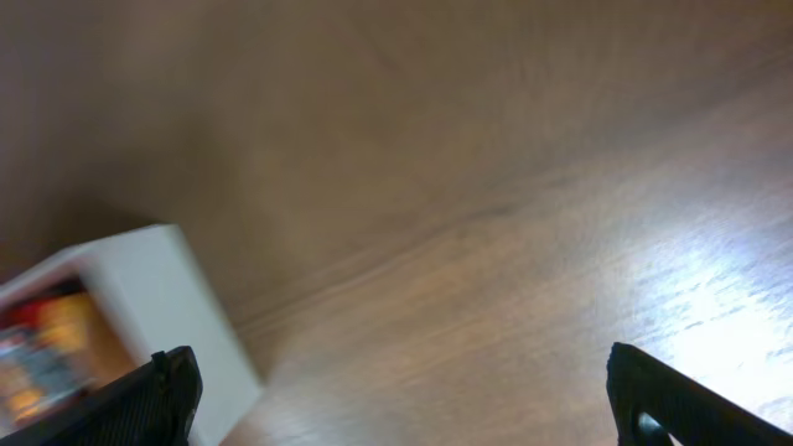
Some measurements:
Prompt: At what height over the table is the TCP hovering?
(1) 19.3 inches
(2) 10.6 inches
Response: (2)

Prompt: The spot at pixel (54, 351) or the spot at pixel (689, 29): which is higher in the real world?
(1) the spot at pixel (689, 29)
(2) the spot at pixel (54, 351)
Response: (2)

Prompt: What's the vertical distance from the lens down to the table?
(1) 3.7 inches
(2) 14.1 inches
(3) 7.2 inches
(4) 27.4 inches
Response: (2)

